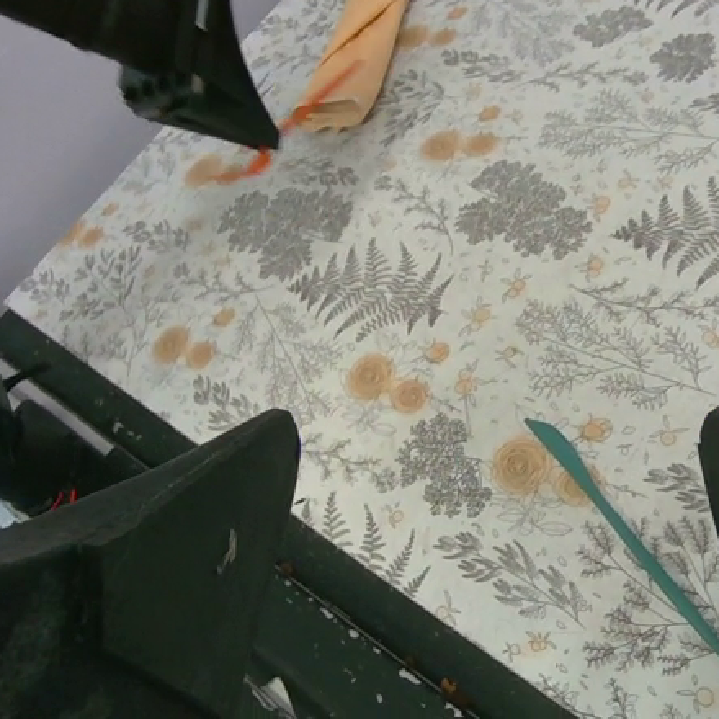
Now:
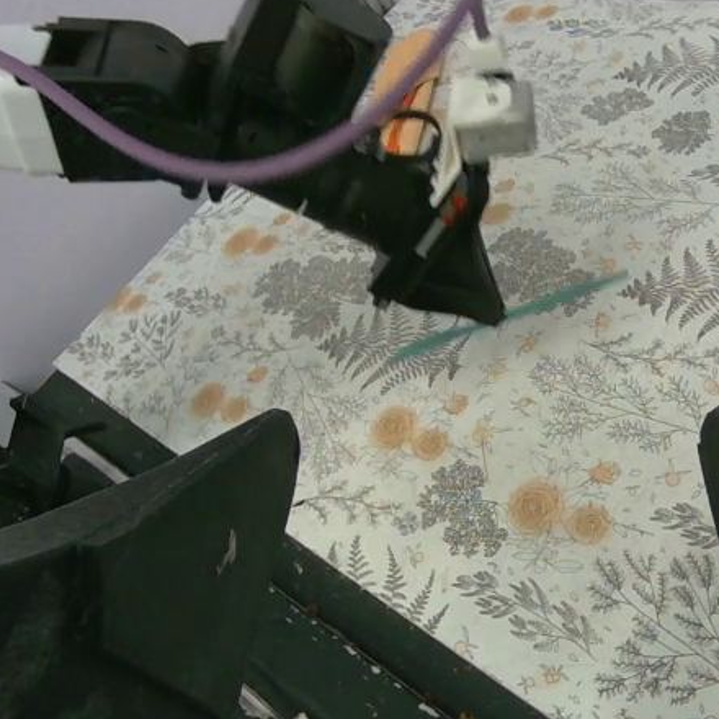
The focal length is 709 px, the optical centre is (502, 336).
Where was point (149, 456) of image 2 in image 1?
[111, 404]
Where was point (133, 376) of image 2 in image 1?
[90, 317]
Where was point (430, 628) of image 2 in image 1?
[410, 591]
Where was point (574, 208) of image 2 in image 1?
[565, 139]
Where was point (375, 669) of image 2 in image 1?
[352, 633]
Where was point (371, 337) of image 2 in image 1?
[346, 278]
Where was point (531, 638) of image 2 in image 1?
[517, 603]
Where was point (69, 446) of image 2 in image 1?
[23, 391]
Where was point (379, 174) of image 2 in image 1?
moved
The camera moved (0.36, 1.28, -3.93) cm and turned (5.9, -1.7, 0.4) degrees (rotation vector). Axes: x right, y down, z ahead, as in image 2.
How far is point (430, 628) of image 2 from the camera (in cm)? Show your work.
Same point in image 1: (410, 591)
Lens distortion: small
Without the rotation = (410, 591) rotated by (-5.9, 1.7, -0.4) degrees = (430, 676)
Parallax in y = 676 − 628 = 48 px
Pixels from centre = 676 − 336 = 340 px
Depth = (focal length × move down − pixels from centre × move ahead) ÷ parallax = (709 × 1.28 − 340 × (-3.93)) ÷ 48 = (907.52 − (-1336.2)) ÷ 48 = 2243.72 ÷ 48 = 46.7 cm
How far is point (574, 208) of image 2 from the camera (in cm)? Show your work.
Same point in image 1: (565, 139)
Lens distortion: small
Without the rotation = (565, 139) rotated by (-5.9, 1.7, -0.4) degrees = (583, 215)
Parallax in x = 583 − 574 = 9 px, too small to triangulate
Depth ≈ 66.0 cm
